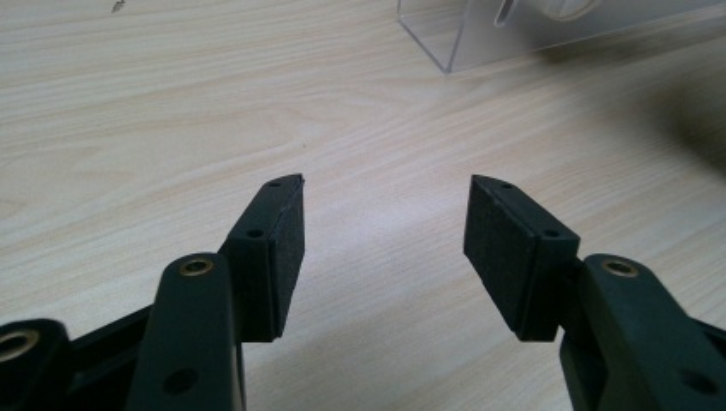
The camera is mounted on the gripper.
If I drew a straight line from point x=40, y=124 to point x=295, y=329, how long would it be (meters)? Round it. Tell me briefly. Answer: Looks like 0.16 m.
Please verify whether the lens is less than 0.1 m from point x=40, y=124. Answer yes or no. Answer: No
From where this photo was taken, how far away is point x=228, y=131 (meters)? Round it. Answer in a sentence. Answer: The camera is 0.19 m from point x=228, y=131.
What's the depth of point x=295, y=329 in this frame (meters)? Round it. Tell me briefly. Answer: Maybe 0.14 m.
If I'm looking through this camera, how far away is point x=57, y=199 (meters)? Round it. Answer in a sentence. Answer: It's about 0.16 m away.
